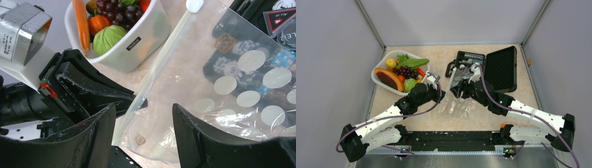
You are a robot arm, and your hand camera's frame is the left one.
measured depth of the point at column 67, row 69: 6.2 inches
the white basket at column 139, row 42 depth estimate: 15.6 inches
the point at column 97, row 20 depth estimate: 16.8 inches
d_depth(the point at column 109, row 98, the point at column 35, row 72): 1.7 inches
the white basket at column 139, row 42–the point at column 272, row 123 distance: 13.0 inches
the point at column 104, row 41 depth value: 14.9 inches
